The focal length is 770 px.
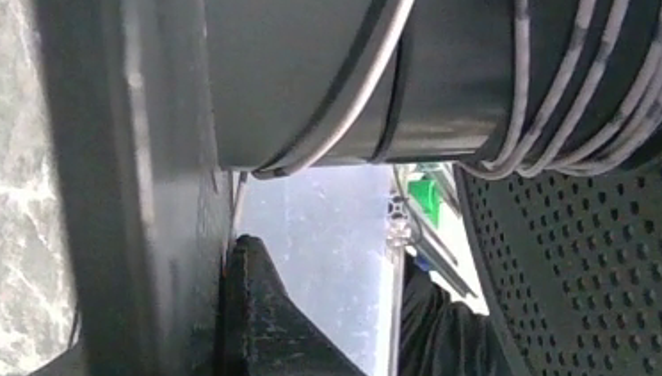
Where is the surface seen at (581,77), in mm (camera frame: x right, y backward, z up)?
(30, -96, 13)

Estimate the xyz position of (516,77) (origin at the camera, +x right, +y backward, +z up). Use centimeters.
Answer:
(2.2, -9.4, 1.3)

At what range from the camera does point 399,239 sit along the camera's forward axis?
97.7cm

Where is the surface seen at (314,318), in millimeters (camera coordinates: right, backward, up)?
(-18, -723, -120)

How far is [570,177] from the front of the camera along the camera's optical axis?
12.4 cm

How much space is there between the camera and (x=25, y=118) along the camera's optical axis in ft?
1.289

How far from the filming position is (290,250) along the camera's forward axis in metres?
0.683

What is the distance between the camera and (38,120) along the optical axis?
0.400 metres

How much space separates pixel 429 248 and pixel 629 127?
968 millimetres

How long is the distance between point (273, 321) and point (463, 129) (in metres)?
0.034

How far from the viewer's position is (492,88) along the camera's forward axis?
95 mm

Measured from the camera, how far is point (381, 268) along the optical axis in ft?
2.975

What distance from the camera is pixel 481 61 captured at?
3.64 inches

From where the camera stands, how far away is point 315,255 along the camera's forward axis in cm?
73.3
